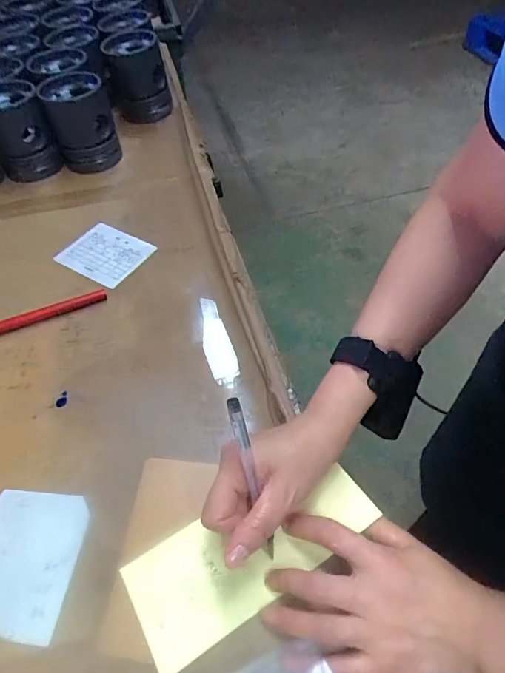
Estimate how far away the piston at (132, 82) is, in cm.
80.2
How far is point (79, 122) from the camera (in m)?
0.66
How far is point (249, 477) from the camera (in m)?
0.31
